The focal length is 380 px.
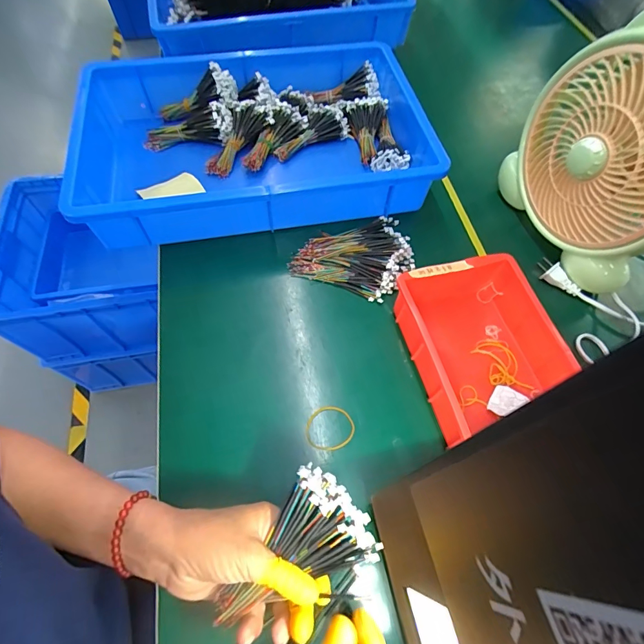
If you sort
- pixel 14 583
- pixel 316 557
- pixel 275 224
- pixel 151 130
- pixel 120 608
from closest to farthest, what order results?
pixel 14 583, pixel 316 557, pixel 120 608, pixel 275 224, pixel 151 130

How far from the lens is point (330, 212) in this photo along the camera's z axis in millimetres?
491

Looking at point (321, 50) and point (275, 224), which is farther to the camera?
point (321, 50)

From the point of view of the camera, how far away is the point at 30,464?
1.017ft

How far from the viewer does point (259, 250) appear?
490mm

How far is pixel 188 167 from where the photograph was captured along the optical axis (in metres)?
0.54

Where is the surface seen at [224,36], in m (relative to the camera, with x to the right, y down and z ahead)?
(-0.155, -0.453, 0.604)

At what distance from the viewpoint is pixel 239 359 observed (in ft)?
1.34

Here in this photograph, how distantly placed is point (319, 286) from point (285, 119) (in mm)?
294

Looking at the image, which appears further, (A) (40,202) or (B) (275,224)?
(A) (40,202)

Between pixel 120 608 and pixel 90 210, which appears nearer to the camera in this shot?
pixel 120 608

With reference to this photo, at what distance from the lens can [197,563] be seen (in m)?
0.25

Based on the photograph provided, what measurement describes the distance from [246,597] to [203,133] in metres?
0.57

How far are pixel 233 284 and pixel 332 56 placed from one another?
41.0cm

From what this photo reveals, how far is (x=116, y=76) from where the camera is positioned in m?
0.53

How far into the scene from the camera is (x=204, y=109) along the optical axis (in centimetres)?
55.8

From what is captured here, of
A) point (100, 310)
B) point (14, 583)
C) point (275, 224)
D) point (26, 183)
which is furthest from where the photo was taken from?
point (26, 183)

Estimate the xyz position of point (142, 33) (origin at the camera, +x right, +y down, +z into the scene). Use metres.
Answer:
(-0.908, -1.458, 1.921)

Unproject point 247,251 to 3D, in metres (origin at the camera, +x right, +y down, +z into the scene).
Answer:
(-0.096, -0.090, 0.490)

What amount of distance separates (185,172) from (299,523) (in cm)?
47.6

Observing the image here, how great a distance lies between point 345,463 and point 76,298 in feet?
2.49

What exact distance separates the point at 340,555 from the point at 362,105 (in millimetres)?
605

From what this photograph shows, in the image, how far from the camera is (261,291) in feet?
1.50
